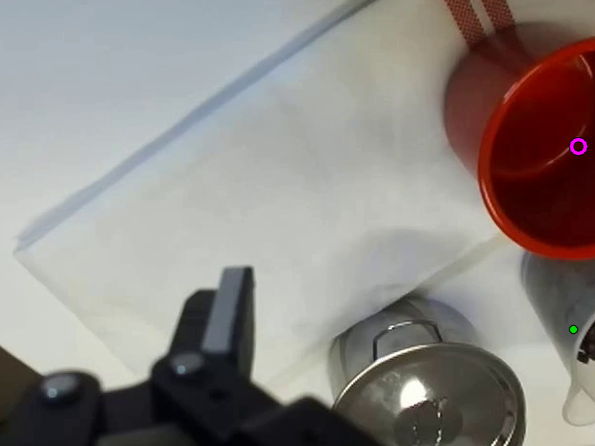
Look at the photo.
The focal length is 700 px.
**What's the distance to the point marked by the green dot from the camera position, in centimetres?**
33.0cm from the camera.

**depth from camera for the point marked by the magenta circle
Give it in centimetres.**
About 34.8cm from the camera.

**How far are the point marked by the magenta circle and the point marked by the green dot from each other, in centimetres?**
They're about 9.1cm apart.

